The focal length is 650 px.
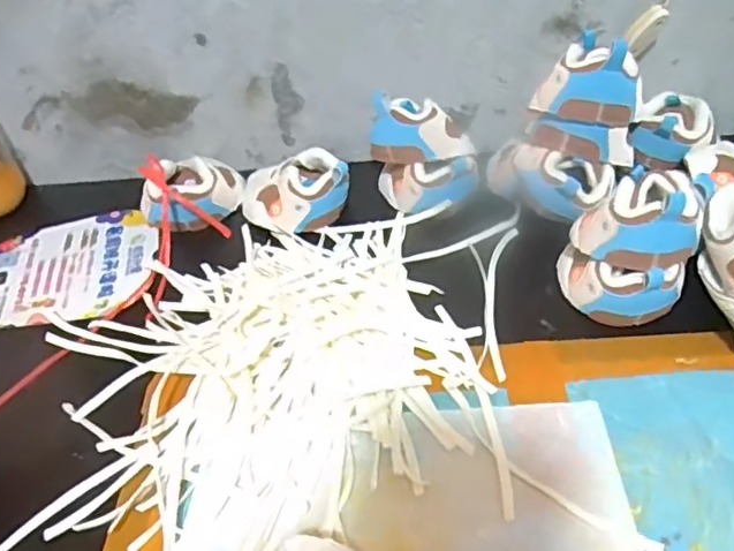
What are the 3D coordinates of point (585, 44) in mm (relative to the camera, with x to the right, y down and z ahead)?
(187, -197, 550)

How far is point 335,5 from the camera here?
61.9 cm

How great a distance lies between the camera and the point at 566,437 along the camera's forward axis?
0.428 m

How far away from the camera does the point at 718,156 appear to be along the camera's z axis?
0.537 metres

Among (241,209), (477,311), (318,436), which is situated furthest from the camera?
(241,209)

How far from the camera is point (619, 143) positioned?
0.556 m

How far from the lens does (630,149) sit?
572 mm

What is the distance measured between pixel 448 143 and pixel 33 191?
46.9 centimetres

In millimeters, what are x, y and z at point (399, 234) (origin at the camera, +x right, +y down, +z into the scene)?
(30, -38, 610)

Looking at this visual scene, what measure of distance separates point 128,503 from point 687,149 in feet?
1.726

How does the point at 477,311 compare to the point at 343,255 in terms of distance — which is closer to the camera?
the point at 477,311

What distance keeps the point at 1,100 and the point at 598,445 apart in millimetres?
653

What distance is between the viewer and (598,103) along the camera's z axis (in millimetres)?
520

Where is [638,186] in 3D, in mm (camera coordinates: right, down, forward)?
(205, -67, 482)

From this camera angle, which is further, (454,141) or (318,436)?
(454,141)

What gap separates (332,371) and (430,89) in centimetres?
33.7

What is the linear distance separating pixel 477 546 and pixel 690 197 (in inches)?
11.37

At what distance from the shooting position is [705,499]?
383mm

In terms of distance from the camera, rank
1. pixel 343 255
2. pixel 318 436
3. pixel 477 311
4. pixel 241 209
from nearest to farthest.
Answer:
pixel 318 436, pixel 477 311, pixel 343 255, pixel 241 209

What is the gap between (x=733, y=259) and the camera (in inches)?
17.44

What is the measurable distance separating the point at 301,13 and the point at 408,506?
45.9cm

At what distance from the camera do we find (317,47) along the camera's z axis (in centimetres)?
64.8

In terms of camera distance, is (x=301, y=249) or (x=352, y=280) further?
(x=301, y=249)
